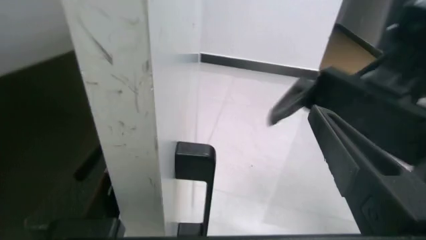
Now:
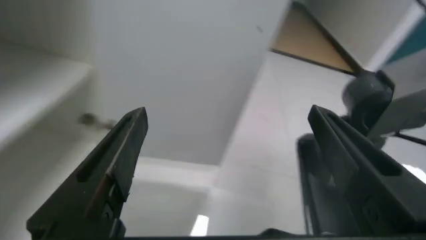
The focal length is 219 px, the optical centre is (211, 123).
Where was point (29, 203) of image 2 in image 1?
out of view
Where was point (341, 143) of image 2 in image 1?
on the gripper
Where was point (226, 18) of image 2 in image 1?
hidden
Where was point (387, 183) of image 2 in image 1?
on the gripper
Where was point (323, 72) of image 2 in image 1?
hidden
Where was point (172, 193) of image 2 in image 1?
out of view
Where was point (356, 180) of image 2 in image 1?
on the gripper
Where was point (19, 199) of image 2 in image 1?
out of view
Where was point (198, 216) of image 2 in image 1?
out of view
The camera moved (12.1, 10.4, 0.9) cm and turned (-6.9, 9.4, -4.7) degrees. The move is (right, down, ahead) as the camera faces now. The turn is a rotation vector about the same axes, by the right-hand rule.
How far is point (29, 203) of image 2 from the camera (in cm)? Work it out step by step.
In image 1: out of view, so can't triangulate
Depth by eye ≈ 52.0 cm
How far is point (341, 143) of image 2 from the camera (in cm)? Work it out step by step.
In image 1: it moves with the camera, so can't triangulate
Depth by eye ≈ 9.6 cm
